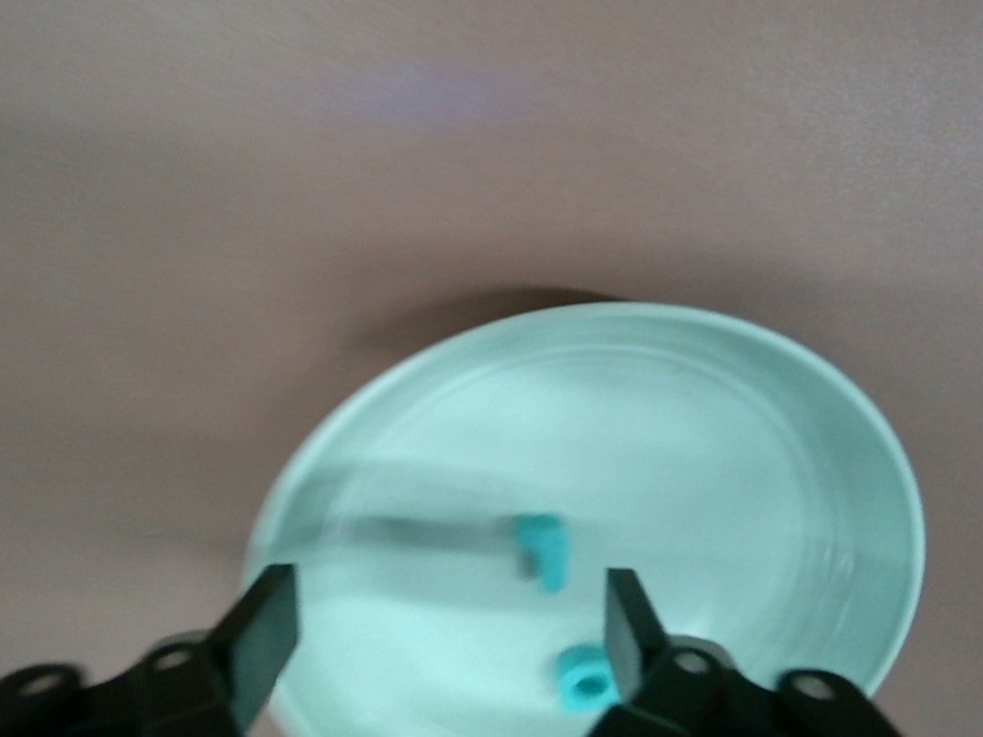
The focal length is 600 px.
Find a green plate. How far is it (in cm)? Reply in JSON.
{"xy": [691, 432], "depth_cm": 17.9}
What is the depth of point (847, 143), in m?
0.157
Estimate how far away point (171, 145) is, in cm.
15.0
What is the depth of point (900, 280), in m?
0.170
